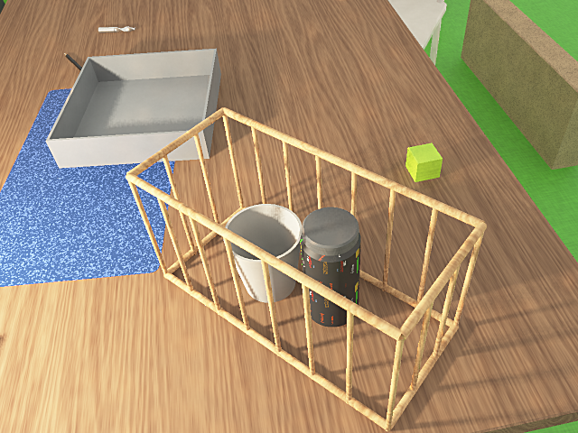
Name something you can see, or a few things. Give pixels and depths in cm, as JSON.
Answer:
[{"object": "jar", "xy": [331, 261], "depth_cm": 53.0}, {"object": "bin", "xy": [136, 108], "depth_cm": 96.9}, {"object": "cube", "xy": [424, 162], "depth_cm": 75.8}]

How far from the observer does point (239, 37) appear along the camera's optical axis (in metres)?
1.143

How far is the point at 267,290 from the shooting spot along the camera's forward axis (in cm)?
51.2

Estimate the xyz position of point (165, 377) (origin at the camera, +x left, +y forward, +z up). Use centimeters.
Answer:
(13.6, 59.2, -17.8)

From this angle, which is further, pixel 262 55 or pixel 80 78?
pixel 262 55

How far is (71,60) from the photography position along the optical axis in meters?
1.104

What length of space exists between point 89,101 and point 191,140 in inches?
11.41

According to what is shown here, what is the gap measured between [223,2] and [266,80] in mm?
382

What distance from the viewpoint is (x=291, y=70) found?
1032 millimetres

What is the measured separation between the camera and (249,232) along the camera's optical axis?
0.653m

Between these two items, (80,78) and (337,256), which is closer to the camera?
(337,256)

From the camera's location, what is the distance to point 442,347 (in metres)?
0.580

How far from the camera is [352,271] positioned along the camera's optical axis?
0.554 meters

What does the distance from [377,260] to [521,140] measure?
174.4 centimetres

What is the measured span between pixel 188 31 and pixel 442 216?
746 mm

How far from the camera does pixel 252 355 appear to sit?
0.602m

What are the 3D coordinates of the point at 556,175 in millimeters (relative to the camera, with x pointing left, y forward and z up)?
(-1025, 2003, 157)
